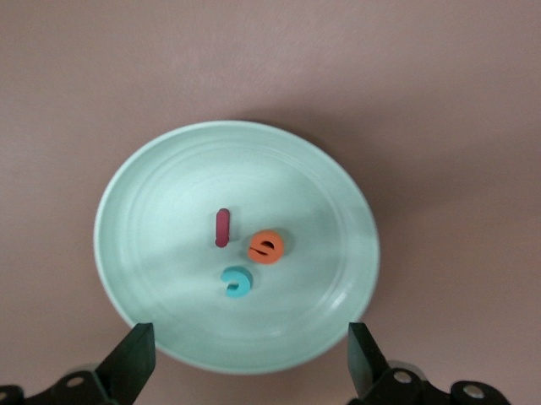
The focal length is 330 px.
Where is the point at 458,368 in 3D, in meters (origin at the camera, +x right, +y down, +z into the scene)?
(0.159, 0.139, 0.278)

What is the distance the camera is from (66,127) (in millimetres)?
219

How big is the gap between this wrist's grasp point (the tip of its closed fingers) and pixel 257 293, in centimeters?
8.9

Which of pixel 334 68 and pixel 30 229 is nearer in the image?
pixel 334 68

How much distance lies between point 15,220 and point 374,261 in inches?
10.34

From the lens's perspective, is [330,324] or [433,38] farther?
[330,324]

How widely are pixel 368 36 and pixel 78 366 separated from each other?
0.349 meters

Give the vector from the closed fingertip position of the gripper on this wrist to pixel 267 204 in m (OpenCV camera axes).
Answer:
(0.006, -0.063, 0.065)

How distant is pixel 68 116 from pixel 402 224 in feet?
0.794

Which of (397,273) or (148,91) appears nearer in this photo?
(148,91)

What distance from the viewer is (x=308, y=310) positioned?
0.835 feet

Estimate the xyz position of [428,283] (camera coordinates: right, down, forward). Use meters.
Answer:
(0.121, 0.060, 0.252)

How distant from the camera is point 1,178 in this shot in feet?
0.759

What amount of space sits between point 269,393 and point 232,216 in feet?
0.572

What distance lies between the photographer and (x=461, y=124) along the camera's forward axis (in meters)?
0.213

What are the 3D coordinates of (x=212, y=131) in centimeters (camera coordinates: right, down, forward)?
(-3.7, -4.5, 19.8)

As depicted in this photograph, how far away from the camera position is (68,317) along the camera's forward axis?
270mm

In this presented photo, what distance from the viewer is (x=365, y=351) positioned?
123 millimetres

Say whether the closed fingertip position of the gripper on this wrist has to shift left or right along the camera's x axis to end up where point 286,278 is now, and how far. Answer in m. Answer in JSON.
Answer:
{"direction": "right", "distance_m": 0.021}

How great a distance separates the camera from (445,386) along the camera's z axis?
0.285 meters

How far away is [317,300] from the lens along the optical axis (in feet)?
0.824

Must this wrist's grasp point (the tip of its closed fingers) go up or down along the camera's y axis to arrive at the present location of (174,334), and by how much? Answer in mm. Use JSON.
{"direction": "down", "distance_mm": 38}

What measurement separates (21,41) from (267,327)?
0.844ft

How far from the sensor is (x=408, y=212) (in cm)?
23.4

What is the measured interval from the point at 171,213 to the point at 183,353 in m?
0.112
